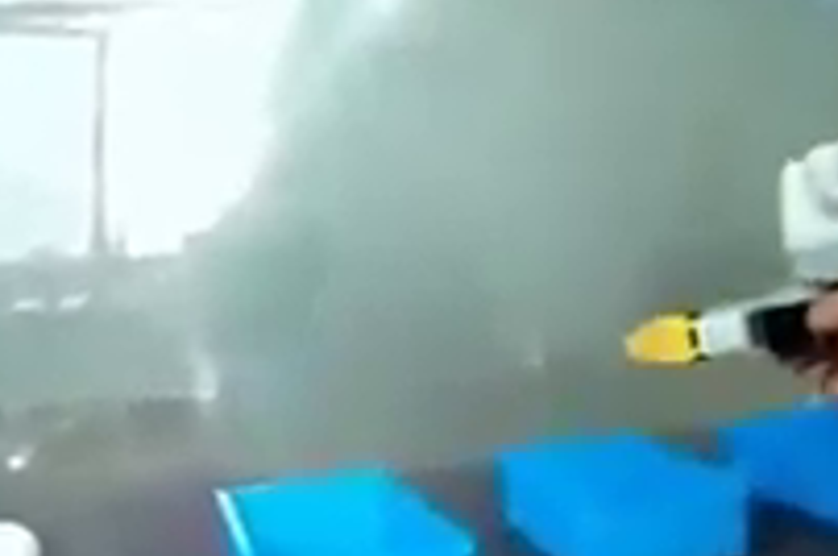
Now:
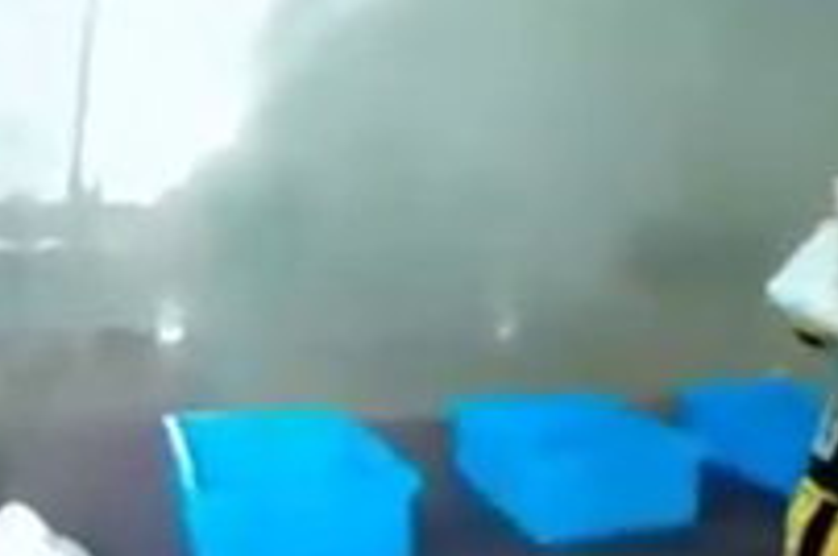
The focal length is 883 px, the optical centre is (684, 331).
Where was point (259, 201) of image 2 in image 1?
[284, 259]
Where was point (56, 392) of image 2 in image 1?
[96, 460]
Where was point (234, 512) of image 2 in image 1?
out of view
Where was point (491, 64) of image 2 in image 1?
[505, 105]
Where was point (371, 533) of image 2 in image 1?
out of view
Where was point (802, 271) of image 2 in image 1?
moved
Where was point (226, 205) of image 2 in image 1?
[252, 265]
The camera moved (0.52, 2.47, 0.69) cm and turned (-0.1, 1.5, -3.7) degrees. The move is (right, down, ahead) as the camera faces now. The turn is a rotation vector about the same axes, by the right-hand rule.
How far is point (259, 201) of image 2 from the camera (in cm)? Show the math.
Match in image 1: (284, 259)
Lens distortion: too large to triangulate
Depth by eye ≈ 67.0 cm
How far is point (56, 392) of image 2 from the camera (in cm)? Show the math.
Match in image 1: (96, 460)
Lens distortion: too large to triangulate
Depth by eye ≈ 59.4 cm
